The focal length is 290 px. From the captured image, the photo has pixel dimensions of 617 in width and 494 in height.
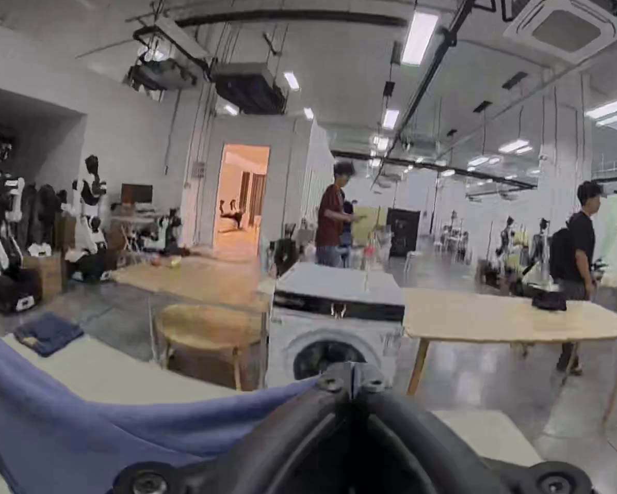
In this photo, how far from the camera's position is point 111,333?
2.13 metres

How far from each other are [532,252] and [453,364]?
3296mm

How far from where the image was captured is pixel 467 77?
594.4 centimetres

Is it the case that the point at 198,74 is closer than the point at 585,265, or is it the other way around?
the point at 585,265

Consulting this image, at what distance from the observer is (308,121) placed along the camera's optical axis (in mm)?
5964

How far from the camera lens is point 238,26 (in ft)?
17.46

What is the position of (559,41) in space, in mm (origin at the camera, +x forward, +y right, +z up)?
(1682, 2435, 2097)

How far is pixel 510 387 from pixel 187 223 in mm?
6223

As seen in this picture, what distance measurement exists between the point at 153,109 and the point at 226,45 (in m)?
2.04

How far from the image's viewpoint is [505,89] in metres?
5.88

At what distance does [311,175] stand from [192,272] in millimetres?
5222

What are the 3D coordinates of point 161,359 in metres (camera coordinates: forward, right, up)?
(1.762, -1.016, -0.753)

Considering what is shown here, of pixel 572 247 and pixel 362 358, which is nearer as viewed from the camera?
pixel 362 358

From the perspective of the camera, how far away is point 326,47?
6022 mm

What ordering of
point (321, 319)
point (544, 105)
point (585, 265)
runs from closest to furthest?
point (321, 319)
point (585, 265)
point (544, 105)

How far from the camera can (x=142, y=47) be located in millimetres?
4471

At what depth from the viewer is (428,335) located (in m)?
1.12

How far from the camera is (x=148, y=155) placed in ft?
17.57

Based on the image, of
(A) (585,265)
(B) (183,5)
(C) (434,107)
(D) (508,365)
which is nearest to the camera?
(A) (585,265)

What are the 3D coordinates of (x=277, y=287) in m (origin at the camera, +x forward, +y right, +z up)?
(1.275, -0.138, -0.178)

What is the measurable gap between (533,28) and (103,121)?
20.489ft

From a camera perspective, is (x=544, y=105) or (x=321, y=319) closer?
(x=321, y=319)

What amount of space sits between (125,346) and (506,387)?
305.1cm
